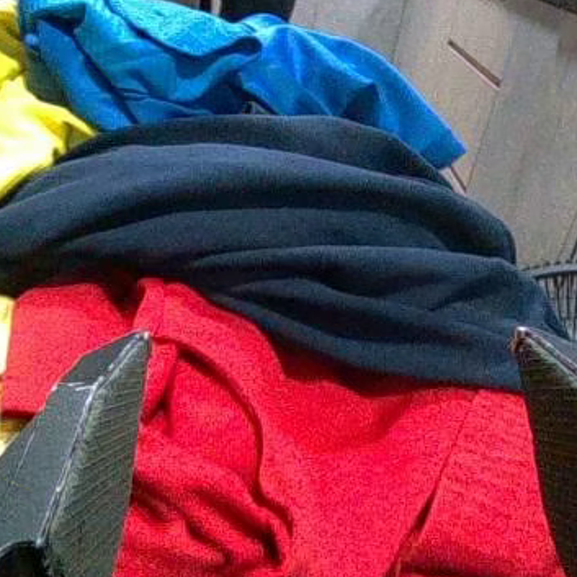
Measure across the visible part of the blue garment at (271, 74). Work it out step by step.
Real size ≈ 25.6 cm
Endpoints: (26, 47), (416, 91)
Size in pixels = √((416 - 26)² + (91 - 47)²) = 392 px
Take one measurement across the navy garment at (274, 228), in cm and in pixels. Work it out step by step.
Real size ≈ 26.3 cm
Endpoints: (33, 180), (532, 280)
Size in pixels = √((532 - 33)² + (280 - 180)²) = 509 px
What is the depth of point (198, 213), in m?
0.30
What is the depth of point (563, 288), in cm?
64.0
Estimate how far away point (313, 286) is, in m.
0.30
